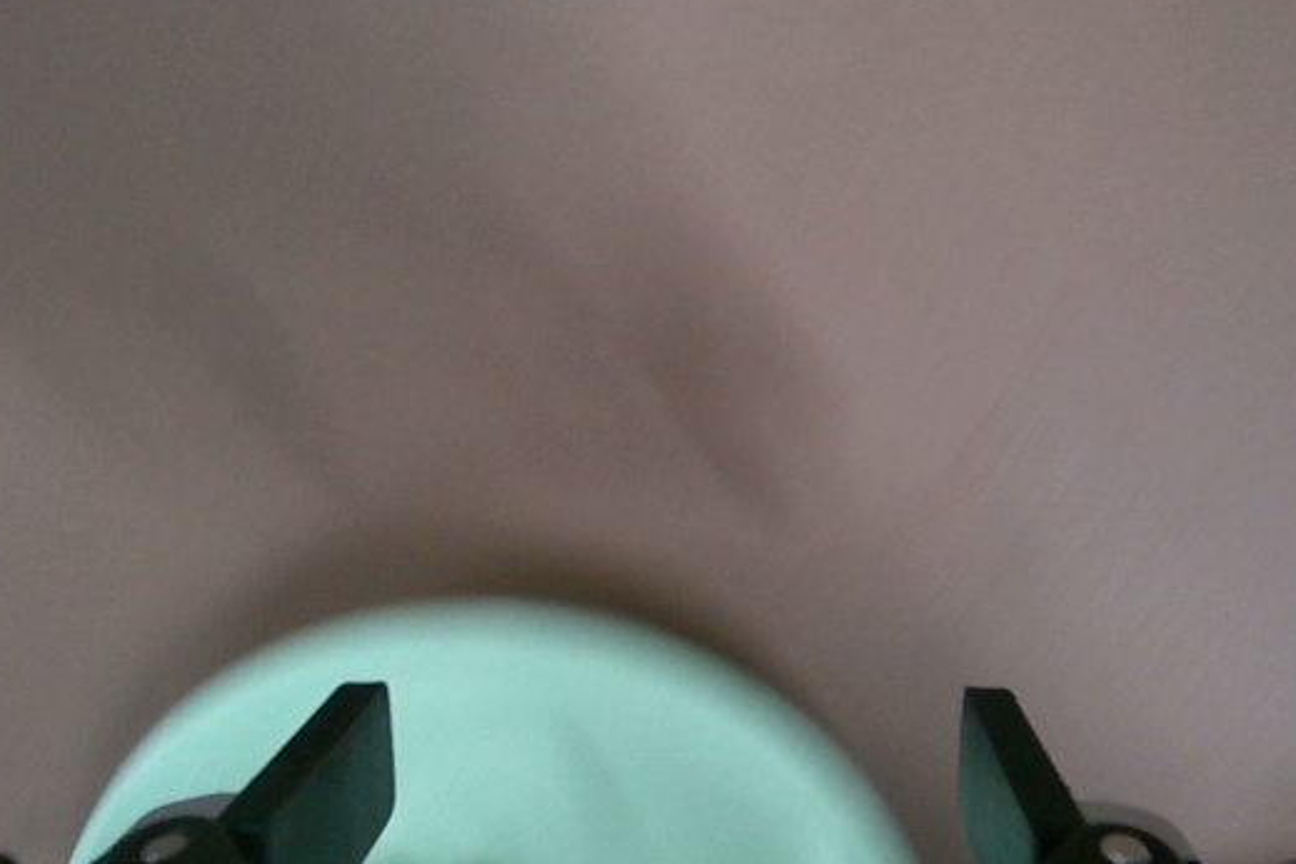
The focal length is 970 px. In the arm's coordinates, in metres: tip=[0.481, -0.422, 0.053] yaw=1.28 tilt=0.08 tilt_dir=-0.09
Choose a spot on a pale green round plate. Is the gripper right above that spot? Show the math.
Pale green round plate: pixel (655, 810)
Spot straight below the gripper: (688, 602)
Gap right in the picture ~ -0.008 m
Gap up in the picture ~ -0.048 m
Picture right, in the arm's axes = (cos(yaw), sin(yaw)) = (cos(1.28), sin(1.28)) = (0.287, 0.958)
Picture up, in the arm's axes = (-sin(yaw), cos(yaw)) = (-0.958, 0.287)
Move = gap right * picture right + gap up * picture up = -0.008 * (0.287, 0.958) + (-0.048) * (-0.958, 0.287) = (0.044, -0.021) m
New position = tip + move = (0.481, -0.422) + (0.044, -0.021) = (0.525, -0.443) m
Length of the move = sqrt(0.044**2 + (-0.021)**2) = 0.049 m
Lined up (within 0.02 m)? 0.049 >= 0.02, so no
